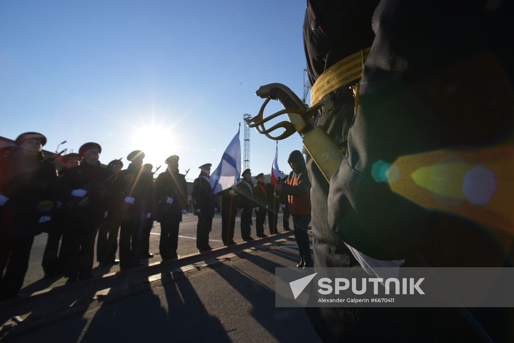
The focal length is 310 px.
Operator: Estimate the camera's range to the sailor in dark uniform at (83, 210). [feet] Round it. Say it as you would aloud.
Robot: fourteen feet
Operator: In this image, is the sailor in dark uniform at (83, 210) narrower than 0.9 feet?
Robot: nope
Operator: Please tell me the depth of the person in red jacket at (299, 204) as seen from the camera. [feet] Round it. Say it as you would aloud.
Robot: fifteen feet
